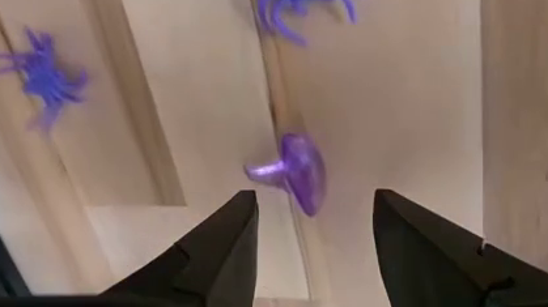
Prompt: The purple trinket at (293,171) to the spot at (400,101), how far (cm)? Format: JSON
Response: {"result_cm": 4}

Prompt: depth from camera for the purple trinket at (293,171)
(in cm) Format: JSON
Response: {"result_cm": 12}

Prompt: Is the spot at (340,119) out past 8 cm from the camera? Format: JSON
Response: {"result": true}

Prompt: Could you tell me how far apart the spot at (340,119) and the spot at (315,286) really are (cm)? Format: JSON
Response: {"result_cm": 6}

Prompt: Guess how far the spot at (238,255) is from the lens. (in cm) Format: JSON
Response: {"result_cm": 8}

